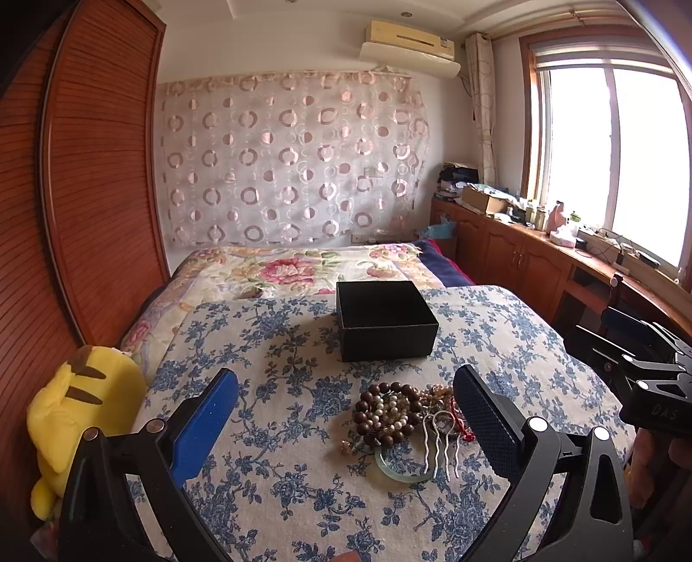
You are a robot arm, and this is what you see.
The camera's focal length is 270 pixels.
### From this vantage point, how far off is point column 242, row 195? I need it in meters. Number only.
1.93

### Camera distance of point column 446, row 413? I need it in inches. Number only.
10

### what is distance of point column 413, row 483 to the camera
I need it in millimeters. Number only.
199

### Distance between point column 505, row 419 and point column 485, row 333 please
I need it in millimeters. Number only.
389

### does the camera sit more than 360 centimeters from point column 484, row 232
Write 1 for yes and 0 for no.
0

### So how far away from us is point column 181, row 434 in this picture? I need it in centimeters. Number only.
6

